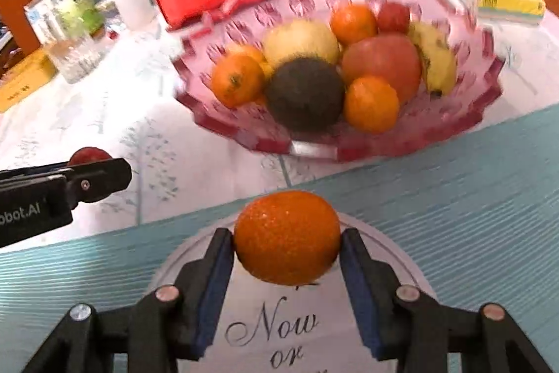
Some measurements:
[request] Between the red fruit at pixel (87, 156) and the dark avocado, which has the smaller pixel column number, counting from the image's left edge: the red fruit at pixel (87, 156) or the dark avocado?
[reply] the red fruit
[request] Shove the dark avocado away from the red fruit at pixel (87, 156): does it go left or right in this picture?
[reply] right
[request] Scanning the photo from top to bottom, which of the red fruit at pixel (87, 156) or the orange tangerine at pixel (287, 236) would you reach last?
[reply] the orange tangerine
